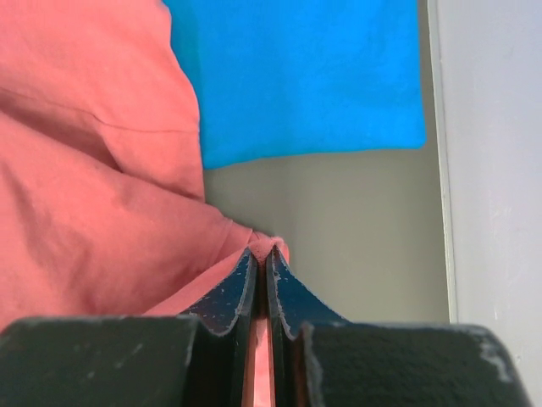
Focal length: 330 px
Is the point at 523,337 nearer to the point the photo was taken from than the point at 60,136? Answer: Nope
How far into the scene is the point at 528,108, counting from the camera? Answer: 286 millimetres
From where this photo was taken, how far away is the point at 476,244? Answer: 360 millimetres
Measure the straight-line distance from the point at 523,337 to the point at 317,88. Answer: 319 millimetres
